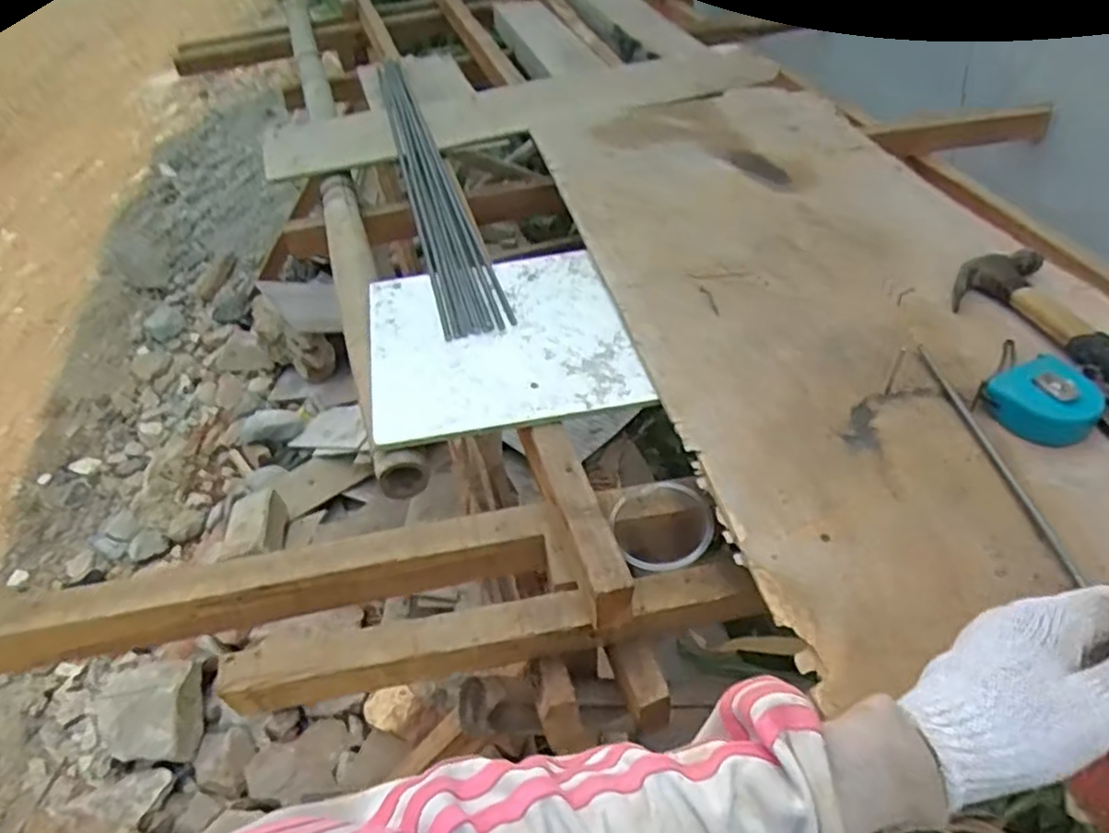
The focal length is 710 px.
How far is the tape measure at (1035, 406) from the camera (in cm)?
62.3
